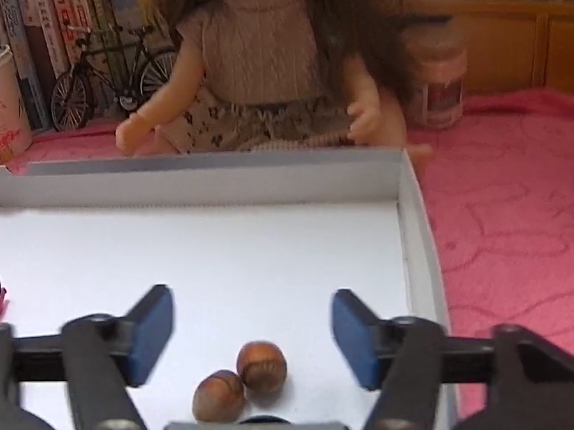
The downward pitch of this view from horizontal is 35 degrees.
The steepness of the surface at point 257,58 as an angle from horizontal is 86 degrees.
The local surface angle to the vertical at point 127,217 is 87 degrees.
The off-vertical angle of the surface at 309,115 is 28 degrees.
